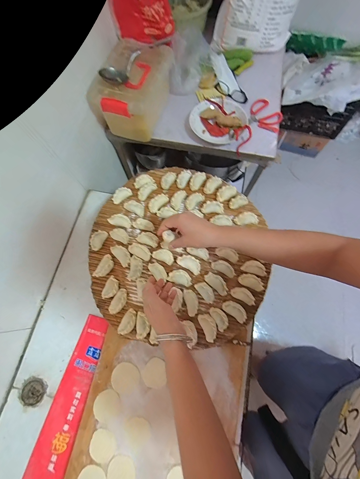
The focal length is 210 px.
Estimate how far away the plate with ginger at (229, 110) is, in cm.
72.8
